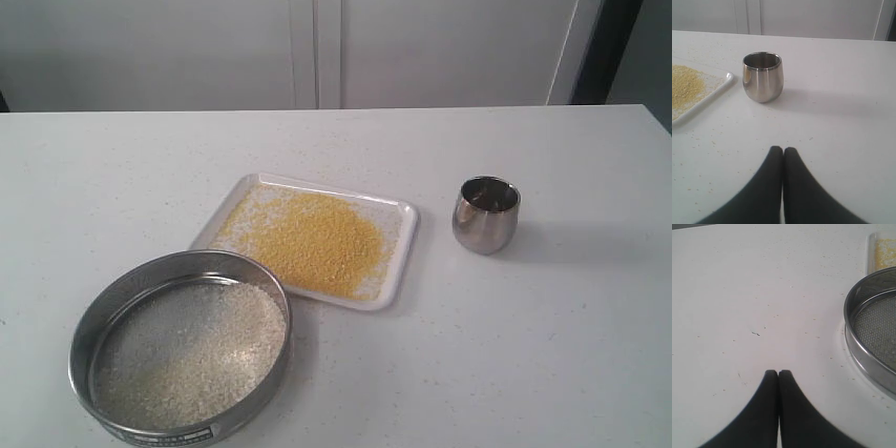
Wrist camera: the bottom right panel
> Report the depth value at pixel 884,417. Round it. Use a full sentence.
The range from the camera to pixel 884,417 is 9 inches.
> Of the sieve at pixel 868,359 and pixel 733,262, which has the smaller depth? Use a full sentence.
From the camera's viewpoint, the closer of the sieve at pixel 868,359 and pixel 733,262 is the sieve at pixel 868,359.
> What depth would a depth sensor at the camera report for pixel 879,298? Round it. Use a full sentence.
From where the picture was taken, pixel 879,298 is about 13 inches away.
